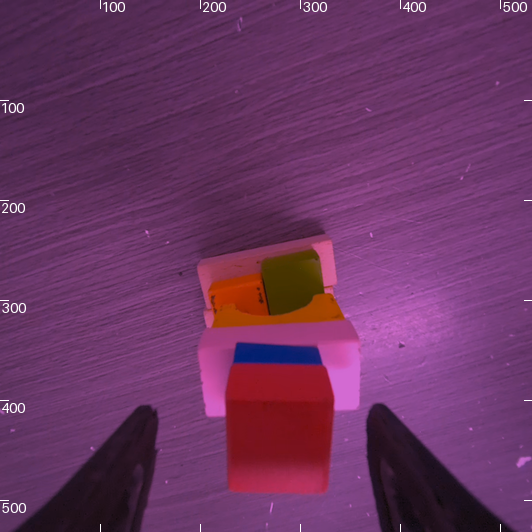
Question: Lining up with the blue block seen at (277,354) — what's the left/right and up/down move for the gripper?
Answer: 0.8 centimetres to the right and 1.4 centimetres up

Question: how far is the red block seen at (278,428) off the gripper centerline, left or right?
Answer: 0.7 centimetres to the right

